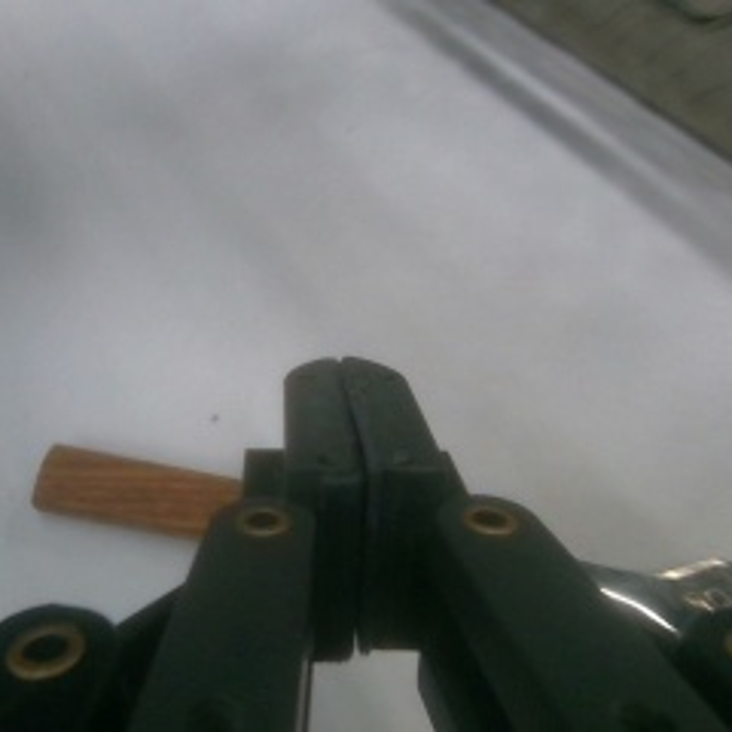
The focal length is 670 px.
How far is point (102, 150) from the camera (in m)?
0.218
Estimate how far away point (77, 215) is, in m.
0.208
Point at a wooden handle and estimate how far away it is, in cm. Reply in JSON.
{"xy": [120, 492], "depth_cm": 15.5}
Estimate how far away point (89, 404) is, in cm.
17.7
